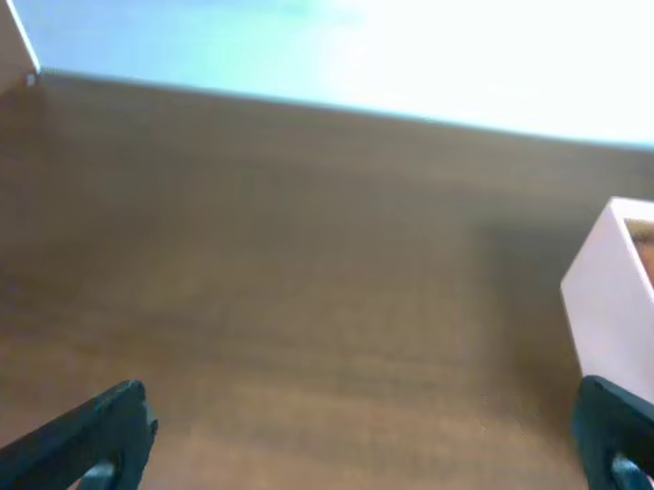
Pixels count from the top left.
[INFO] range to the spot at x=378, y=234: 43.9 cm.
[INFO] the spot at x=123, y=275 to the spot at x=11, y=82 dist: 43.8 cm.
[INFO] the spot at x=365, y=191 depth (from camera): 48.8 cm.
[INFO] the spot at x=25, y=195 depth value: 48.5 cm.
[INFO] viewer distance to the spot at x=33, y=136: 56.7 cm.
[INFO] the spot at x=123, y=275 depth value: 40.4 cm.
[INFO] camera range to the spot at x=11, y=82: 65.2 cm.
